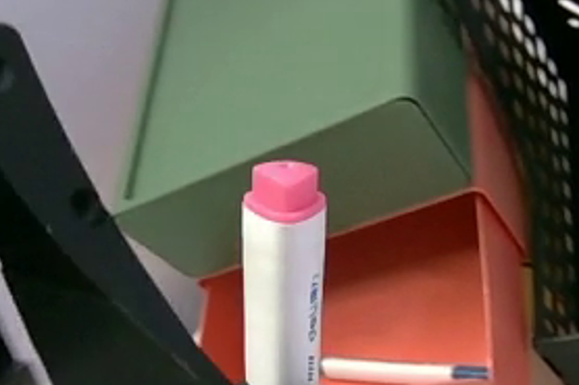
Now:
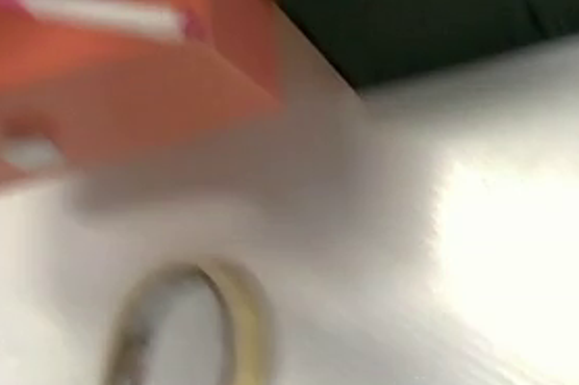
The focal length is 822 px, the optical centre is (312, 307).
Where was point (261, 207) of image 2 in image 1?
out of view
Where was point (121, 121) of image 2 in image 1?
out of view
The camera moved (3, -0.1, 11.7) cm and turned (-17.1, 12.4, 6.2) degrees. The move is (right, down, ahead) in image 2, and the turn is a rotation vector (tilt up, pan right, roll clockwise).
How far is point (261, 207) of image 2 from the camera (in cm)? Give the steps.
Match in image 1: out of view, so can't triangulate
Estimated depth ≈ 38.5 cm
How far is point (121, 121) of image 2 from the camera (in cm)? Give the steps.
Match in image 1: out of view, so can't triangulate
Estimated depth ≈ 29.8 cm
